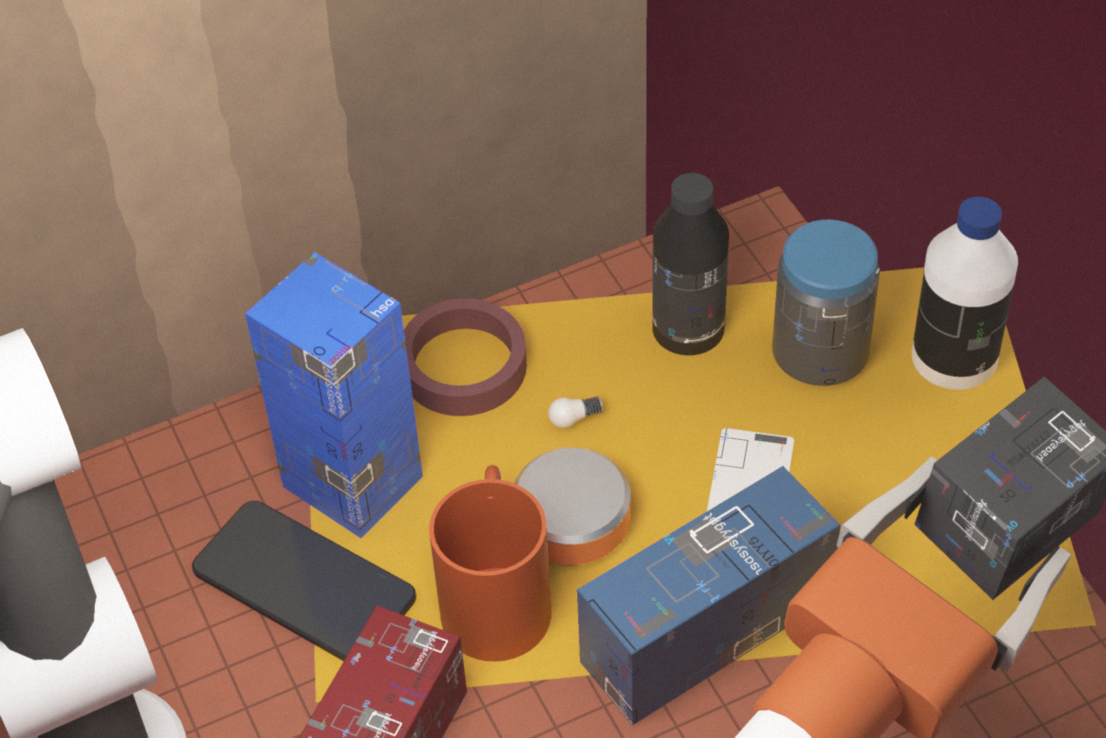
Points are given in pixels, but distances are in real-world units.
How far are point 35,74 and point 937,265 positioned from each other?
27.80 inches

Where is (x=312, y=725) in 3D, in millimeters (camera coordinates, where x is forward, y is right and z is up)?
(1373, -154, -228)

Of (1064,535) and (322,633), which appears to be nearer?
(1064,535)

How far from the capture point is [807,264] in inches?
61.13

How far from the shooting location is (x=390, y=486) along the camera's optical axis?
60.98 inches

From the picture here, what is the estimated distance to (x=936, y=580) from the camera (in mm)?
1514

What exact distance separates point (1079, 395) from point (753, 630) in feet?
4.661

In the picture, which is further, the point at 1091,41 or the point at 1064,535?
the point at 1091,41

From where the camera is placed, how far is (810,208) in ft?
9.811

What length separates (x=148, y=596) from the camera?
1527 millimetres

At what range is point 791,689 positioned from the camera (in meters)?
1.240

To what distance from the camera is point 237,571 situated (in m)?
1.527

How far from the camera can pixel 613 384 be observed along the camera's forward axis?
1.635m

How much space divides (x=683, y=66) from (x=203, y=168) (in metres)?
1.472

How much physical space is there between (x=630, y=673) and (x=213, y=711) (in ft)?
0.957

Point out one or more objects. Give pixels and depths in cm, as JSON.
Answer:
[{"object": "box", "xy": [702, 594], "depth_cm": 140.4}, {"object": "jar", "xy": [825, 302], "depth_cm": 155.1}]

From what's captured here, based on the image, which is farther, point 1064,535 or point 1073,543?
point 1073,543

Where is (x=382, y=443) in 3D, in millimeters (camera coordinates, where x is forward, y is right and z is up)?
(1508, -120, -52)
